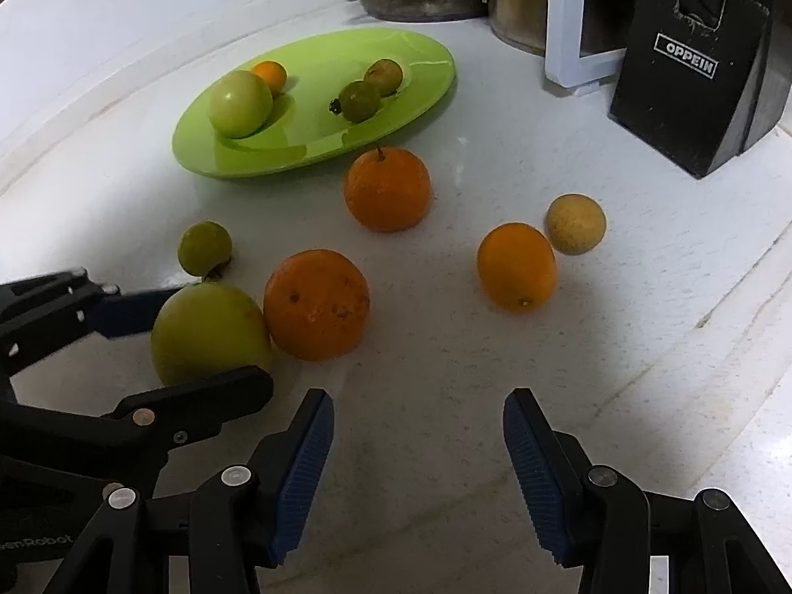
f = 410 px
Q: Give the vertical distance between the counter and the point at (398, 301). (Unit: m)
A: 0.000
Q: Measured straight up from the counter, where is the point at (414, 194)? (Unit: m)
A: 0.023
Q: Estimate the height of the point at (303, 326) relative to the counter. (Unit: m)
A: 0.029
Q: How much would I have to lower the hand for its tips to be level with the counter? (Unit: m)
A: 0.020
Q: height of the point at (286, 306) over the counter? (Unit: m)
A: 0.033
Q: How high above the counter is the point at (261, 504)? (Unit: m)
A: 0.069
